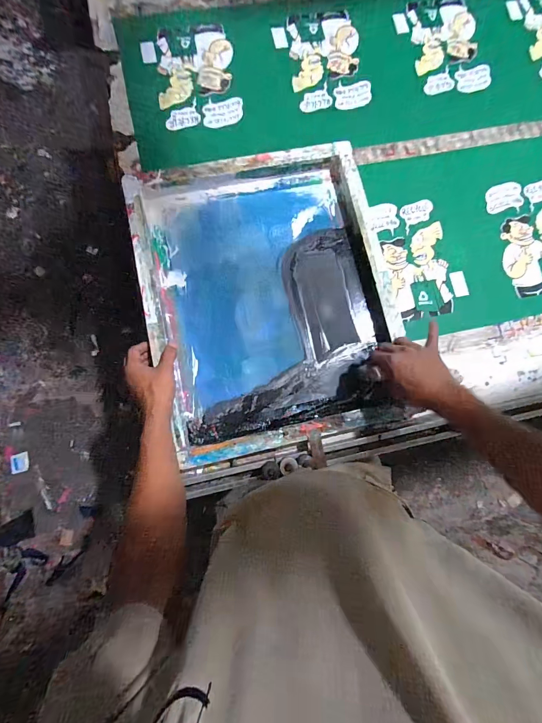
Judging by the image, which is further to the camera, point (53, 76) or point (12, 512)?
point (53, 76)

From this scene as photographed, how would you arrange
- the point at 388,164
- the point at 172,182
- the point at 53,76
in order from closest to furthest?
the point at 172,182 < the point at 388,164 < the point at 53,76

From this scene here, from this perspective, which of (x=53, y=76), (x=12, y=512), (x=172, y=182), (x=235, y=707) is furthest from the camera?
(x=53, y=76)

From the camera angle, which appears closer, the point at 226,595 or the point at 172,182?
the point at 226,595

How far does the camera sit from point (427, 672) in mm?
176

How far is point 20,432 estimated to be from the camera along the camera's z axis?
1259 mm

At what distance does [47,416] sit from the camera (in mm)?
1275

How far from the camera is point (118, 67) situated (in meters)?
0.71

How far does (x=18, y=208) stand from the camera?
1489 millimetres

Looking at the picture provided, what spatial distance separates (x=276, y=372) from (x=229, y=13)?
2.667ft

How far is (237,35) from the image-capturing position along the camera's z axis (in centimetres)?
74.7

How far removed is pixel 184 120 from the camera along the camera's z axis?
2.316 ft

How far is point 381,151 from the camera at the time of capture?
2.377 ft

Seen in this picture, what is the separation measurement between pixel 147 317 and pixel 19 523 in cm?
110.5

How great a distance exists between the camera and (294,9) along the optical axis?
0.76 m

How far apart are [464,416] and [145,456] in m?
0.44

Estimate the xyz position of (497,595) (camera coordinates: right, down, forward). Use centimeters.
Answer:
(17.1, 17.6, 25.5)

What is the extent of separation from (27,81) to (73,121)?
235 mm

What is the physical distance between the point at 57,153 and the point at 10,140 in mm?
202

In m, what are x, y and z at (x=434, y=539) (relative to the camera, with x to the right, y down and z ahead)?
(0.179, 0.195, 0.371)

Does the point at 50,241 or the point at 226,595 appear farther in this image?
the point at 50,241

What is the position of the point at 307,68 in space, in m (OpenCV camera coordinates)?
(0.080, -0.645, 0.743)

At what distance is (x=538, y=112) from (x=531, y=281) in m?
0.43
